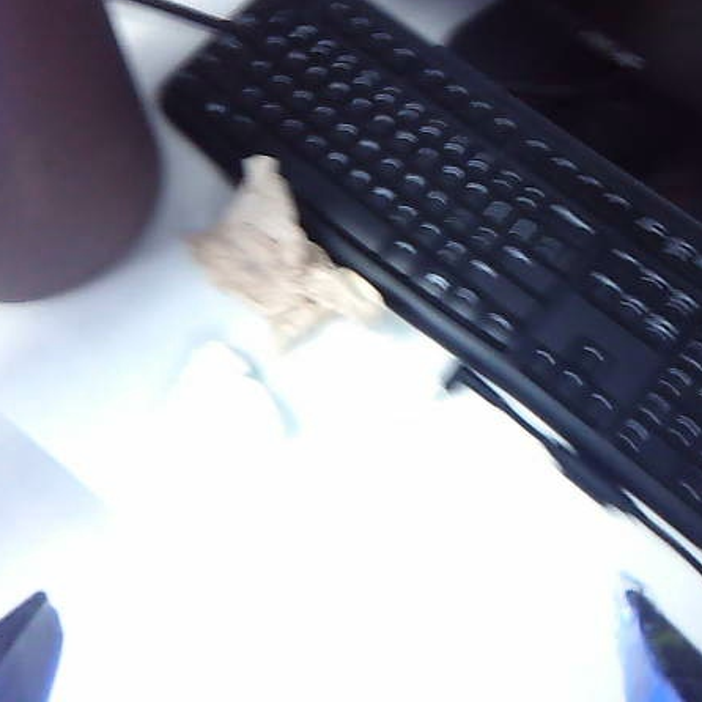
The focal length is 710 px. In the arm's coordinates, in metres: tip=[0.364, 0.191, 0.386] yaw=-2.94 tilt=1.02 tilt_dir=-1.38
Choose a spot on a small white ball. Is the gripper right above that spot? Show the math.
Small white ball: pixel (229, 386)
Where the gripper would land: (371, 663)
Error right in the picture ≈ -0.091 m
Error up in the picture ≈ 0.144 m
Picture right, in the arm's axes = (cos(yaw), sin(yaw)) = (cos(-2.94), sin(-2.94)) = (-0.980, -0.200)
Picture up, in the arm's axes = (-sin(yaw), cos(yaw)) = (0.200, -0.980)
Move = error right × picture right + error up × picture up = -0.091 × (-0.980, -0.200) + 0.144 × (0.200, -0.980) = (0.118, -0.123) m
Goal = tip + move = (0.364, 0.191) + (0.118, -0.123) = (0.482, 0.068) m
Length of the move = √(0.118² + (-0.123)²) = 0.170 m
Lined up (within 0.02 m)? 0.170 ≥ 0.02, so no
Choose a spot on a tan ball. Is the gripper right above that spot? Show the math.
Tan ball: pixel (271, 254)
Where the gripper would land: (371, 663)
Error right in the picture ≈ -0.072 m
Error up in the picture ≈ 0.227 m
Picture right, in the arm's axes = (cos(yaw), sin(yaw)) = (cos(-2.94), sin(-2.94)) = (-0.980, -0.200)
Picture up, in the arm's axes = (-sin(yaw), cos(yaw)) = (0.200, -0.980)
Move = error right × picture right + error up × picture up = -0.072 × (-0.980, -0.200) + 0.227 × (0.200, -0.980) = (0.116, -0.208) m
Goal = tip + move = (0.364, 0.191) + (0.116, -0.208) = (0.480, -0.017) m
Length of the move = √(0.116² + (-0.208)²) = 0.238 m
Lined up (within 0.02 m)? 0.238 ≥ 0.02, so no
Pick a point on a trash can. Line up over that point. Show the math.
Trash can: pixel (18, 121)
Where the gripper would land: (371, 663)
Error right in the picture ≈ -0.157 m
Error up in the picture ≈ 0.201 m
Picture right, in the arm's axes = (cos(yaw), sin(yaw)) = (cos(-2.94), sin(-2.94)) = (-0.980, -0.200)
Picture up, in the arm's axes = (-sin(yaw), cos(yaw)) = (0.200, -0.980)
Move = error right × picture right + error up × picture up = -0.157 × (-0.980, -0.200) + 0.201 × (0.200, -0.980) = (0.194, -0.166) m
Goal = tip + move = (0.364, 0.191) + (0.194, -0.166) = (0.558, 0.025) m
Length of the move = √(0.194² + (-0.166)²) = 0.255 m
Already lined up (within 0.02 m)? 0.255 ≥ 0.02, so no
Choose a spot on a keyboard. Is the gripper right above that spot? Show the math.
Keyboard: pixel (520, 247)
Where the gripper would land: (371, 663)
Error right in the picture ≈ 0.080 m
Error up in the picture ≈ 0.226 m
Picture right, in the arm's axes = (cos(yaw), sin(yaw)) = (cos(-2.94), sin(-2.94)) = (-0.980, -0.200)
Picture up, in the arm's axes = (-sin(yaw), cos(yaw)) = (0.200, -0.980)
Move = error right × picture right + error up × picture up = 0.080 × (-0.980, -0.200) + 0.226 × (0.200, -0.980) = (-0.033, -0.237) m
Goal = tip + move = (0.364, 0.191) + (-0.033, -0.237) = (0.331, -0.046) m
Length of the move = √((-0.033)² + (-0.237)²) = 0.239 m
Lined up (within 0.02 m)? 0.239 ≥ 0.02, so no
